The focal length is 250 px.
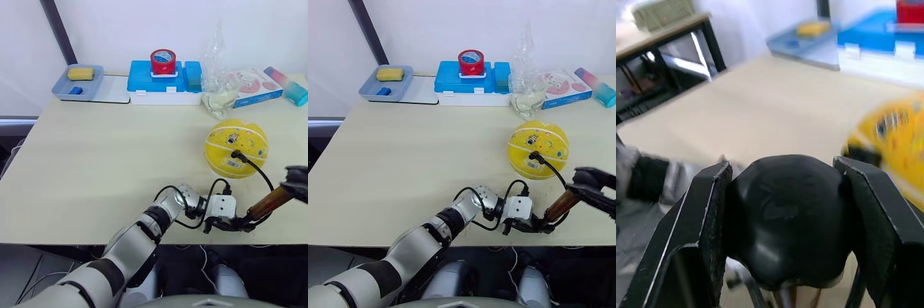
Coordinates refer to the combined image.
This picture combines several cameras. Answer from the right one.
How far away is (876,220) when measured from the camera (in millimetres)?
67

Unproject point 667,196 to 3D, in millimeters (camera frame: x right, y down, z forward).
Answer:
(-121, 50, 295)

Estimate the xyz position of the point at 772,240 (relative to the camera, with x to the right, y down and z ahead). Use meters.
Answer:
(0.001, 0.023, 0.068)

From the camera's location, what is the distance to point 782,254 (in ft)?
0.220

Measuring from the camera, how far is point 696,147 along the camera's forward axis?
0.529 metres

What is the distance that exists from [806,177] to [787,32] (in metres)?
0.860

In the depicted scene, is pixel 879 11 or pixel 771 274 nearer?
pixel 771 274

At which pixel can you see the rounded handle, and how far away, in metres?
(787, 218), 0.071 metres

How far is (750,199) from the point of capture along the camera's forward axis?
0.076 metres

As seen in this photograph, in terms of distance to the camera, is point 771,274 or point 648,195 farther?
point 648,195

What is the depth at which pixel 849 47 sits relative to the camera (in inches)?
22.31

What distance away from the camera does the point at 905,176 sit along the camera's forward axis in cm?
20.9

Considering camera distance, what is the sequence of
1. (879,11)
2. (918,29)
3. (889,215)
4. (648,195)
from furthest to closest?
(879,11)
(918,29)
(648,195)
(889,215)

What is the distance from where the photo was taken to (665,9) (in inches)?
50.02

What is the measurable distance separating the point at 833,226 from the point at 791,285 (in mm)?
20

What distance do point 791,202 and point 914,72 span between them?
1.730 ft

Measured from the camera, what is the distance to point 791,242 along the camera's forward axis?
6.8 centimetres

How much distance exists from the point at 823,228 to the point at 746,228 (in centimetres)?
2.2
